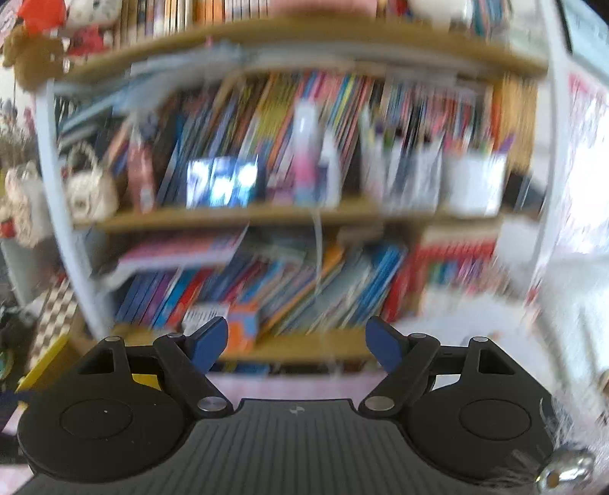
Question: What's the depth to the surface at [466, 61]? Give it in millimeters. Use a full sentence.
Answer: In this image, the depth of the surface at [466, 61] is roughly 360 millimeters.

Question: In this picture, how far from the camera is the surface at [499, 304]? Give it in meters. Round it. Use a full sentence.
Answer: The surface at [499, 304] is at a depth of 0.47 meters.

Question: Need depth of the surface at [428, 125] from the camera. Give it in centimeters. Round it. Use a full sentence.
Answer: The surface at [428, 125] lies at roughly 33 centimeters from the camera.

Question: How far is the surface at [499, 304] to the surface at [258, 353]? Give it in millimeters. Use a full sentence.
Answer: Between the surface at [499, 304] and the surface at [258, 353], the distance is 510 millimeters.

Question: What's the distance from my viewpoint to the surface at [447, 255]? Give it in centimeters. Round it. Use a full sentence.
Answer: The surface at [447, 255] appears at a camera distance of 53 centimeters.

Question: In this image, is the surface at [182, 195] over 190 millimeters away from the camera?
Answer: Yep.

